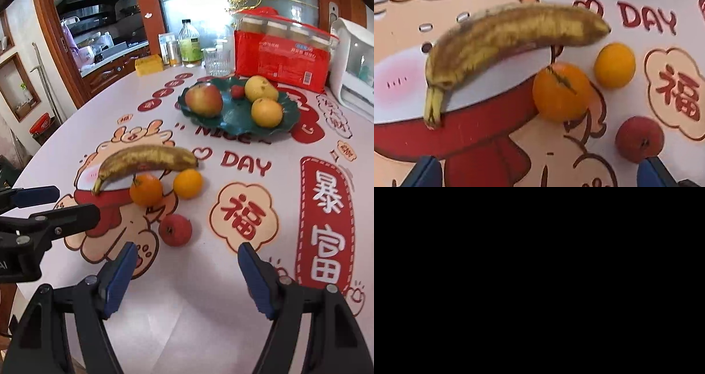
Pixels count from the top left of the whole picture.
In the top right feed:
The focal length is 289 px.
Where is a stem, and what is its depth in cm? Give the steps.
Location: (561, 79)
Edges: (547, 69), (577, 92)
Apparent span = √((577 − 547)² + (92 − 69)²) = 38 px
Real span ≈ 2.3 cm
Depth = focal length × real span ÷ apparent span = 289 × 2.3 ÷ 38 = 17.5 cm
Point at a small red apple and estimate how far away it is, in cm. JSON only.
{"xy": [639, 141], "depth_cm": 17.8}
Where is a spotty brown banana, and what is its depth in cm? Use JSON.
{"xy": [510, 42], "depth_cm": 19.6}
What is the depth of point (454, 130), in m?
0.188
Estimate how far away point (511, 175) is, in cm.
18.2
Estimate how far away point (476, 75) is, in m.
0.209
